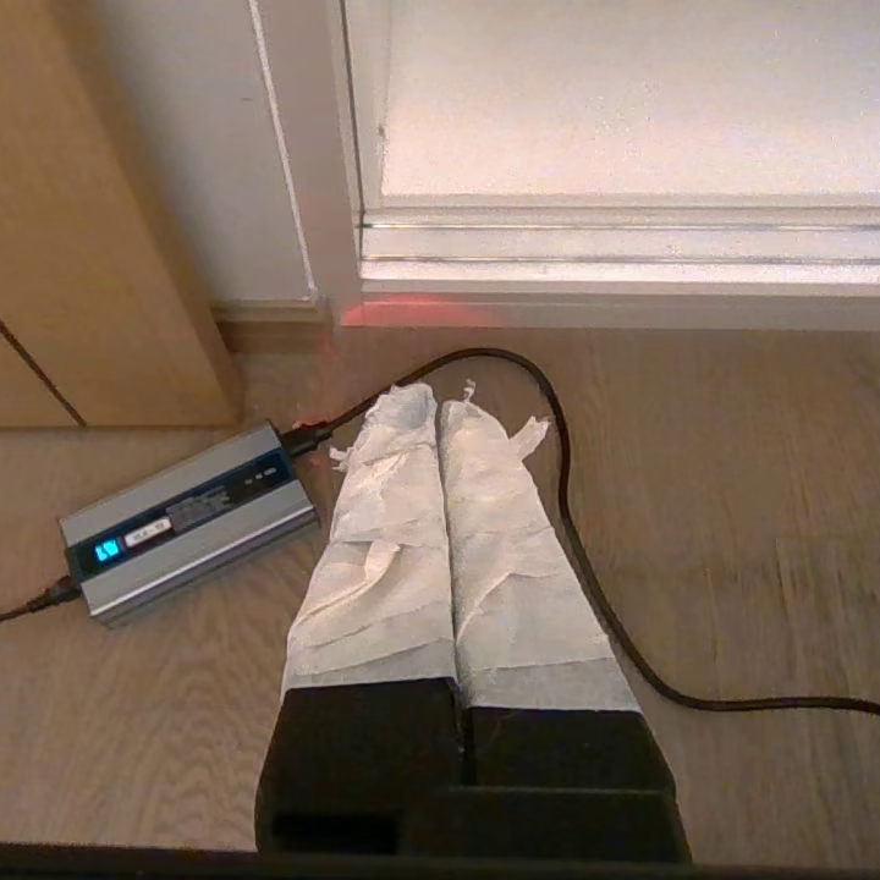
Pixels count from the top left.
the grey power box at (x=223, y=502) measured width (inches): 4.0
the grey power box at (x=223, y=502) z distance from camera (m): 0.706
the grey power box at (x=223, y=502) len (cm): 20.8
